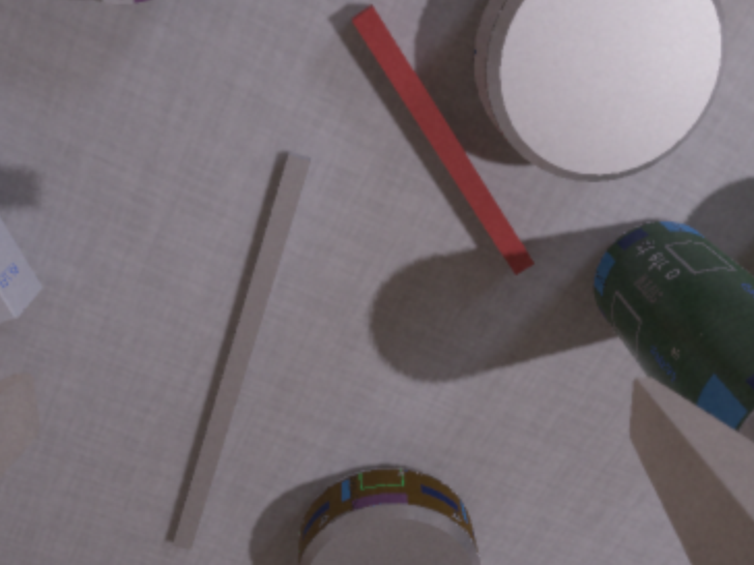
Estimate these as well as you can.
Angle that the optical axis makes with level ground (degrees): 66 deg
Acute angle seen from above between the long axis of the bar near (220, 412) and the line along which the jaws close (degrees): 70 deg
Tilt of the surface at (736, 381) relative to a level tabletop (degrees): 90 deg
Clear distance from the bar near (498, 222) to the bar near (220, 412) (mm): 43 mm
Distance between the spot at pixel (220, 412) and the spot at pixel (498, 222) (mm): 148 mm
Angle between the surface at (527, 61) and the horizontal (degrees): 0 deg
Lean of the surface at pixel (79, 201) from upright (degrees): 90 deg
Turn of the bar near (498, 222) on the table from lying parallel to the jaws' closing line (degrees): 58 deg
